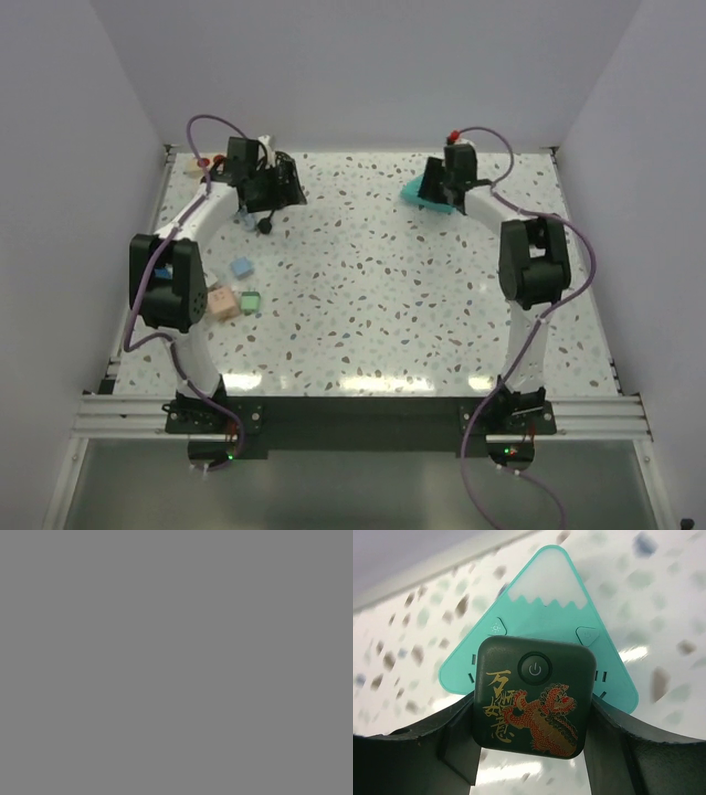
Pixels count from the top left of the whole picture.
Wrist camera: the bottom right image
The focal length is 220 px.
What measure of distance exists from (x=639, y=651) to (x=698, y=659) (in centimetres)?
4.4

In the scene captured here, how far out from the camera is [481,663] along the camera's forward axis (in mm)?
102

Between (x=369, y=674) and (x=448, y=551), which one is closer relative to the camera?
(x=448, y=551)

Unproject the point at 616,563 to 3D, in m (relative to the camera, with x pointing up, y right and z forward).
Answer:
(0.088, 0.071, 0.186)

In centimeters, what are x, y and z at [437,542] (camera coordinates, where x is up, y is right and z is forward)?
(12.5, -9.8, 21.7)

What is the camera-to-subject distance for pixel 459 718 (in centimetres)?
9.1

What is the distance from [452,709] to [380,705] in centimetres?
20.8

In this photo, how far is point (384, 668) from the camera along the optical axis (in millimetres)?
249

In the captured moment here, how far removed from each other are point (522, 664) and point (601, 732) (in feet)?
0.15

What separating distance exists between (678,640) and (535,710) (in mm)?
144

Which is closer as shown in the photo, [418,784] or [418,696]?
[418,784]

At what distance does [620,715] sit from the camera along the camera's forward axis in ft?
0.31

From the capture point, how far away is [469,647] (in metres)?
0.15

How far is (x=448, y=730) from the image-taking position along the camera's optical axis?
0.261 ft

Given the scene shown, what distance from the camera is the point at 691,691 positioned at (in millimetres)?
172

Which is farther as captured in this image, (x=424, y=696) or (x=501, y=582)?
(x=424, y=696)

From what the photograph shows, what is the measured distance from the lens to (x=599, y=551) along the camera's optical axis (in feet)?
0.62
